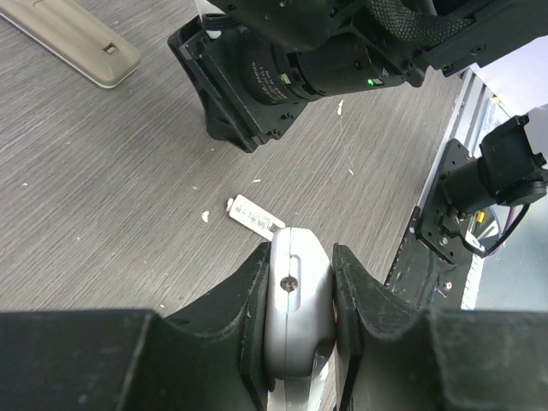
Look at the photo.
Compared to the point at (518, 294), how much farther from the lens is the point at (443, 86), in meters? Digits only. 0.111
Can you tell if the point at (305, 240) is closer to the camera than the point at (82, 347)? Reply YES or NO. NO
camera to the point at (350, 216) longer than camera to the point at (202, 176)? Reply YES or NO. YES
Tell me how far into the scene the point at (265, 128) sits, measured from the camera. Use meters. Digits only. 0.278
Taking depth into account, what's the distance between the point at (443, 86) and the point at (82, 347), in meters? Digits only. 0.669
